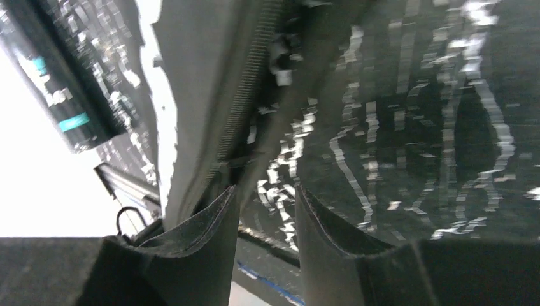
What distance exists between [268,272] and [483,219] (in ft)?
0.867

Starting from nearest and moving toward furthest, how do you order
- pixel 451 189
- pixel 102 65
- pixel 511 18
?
pixel 511 18 < pixel 451 189 < pixel 102 65

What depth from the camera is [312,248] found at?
0.085 metres

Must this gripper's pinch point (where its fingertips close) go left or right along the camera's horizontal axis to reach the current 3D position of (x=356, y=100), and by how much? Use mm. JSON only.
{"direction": "right", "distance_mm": 49}

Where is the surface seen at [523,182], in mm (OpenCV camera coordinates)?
(113, 12, 121)

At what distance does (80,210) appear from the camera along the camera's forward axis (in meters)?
0.636

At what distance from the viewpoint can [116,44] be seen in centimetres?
29.2

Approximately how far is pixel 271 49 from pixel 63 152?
619 millimetres

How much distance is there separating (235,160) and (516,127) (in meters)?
0.191

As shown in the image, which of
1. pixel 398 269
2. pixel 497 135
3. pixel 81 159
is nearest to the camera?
pixel 398 269

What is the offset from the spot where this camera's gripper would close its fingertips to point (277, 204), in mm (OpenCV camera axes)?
(8, 25, 104)

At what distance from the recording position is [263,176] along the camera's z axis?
9.62 inches

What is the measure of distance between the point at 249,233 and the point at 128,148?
9.95 inches

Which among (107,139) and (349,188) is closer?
(349,188)

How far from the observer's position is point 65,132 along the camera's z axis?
400mm

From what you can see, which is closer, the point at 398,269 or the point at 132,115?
the point at 398,269

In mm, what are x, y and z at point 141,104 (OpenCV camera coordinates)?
(-155, -62, 327)

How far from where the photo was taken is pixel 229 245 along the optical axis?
0.107 meters

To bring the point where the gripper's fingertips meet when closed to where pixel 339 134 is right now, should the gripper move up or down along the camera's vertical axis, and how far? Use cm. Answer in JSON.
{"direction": "up", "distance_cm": 3.3}

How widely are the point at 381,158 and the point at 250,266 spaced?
0.279 meters

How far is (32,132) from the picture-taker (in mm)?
545

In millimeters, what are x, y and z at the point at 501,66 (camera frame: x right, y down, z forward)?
(90, -35, 106)

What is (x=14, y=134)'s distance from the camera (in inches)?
20.67

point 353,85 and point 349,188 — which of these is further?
point 349,188

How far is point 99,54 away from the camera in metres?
0.330

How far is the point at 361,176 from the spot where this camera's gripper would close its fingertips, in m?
0.066

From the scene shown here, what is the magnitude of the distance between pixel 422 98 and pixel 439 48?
2.3 centimetres
